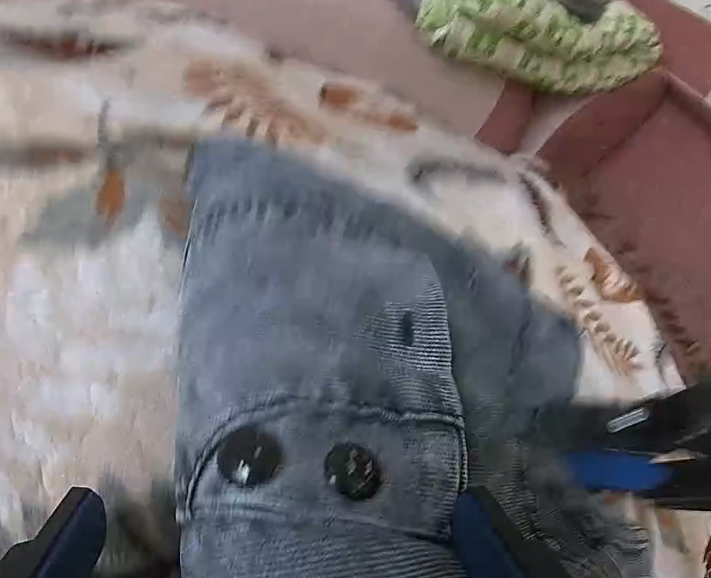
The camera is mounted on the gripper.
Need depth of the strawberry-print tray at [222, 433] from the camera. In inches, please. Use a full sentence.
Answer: I'd need a view that shows the strawberry-print tray, and this one doesn't.
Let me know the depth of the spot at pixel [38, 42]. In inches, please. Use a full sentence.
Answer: The spot at pixel [38, 42] lies at roughly 11.1 inches from the camera.
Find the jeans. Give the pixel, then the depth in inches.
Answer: [317, 452], 4.1 inches
